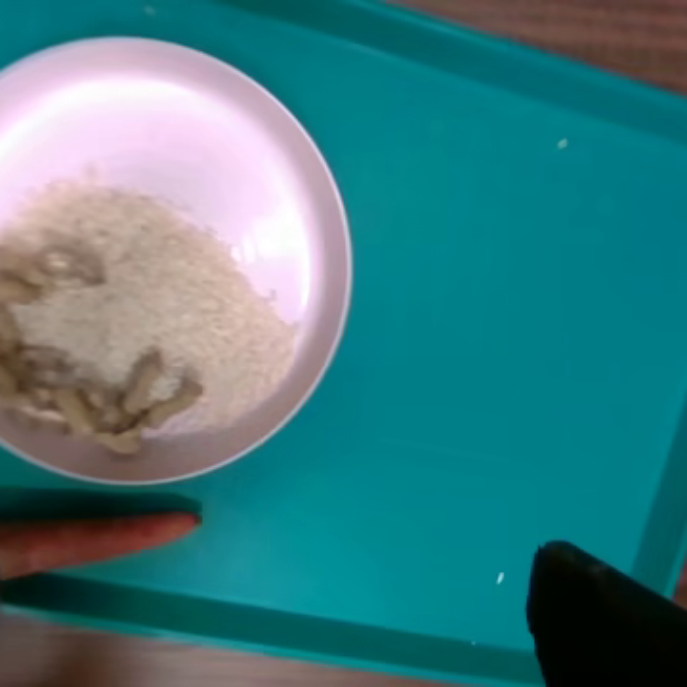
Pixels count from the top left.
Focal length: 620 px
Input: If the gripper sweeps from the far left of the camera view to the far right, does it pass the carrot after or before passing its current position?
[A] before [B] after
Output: A
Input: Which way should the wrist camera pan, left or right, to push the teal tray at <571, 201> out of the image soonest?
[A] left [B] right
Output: A
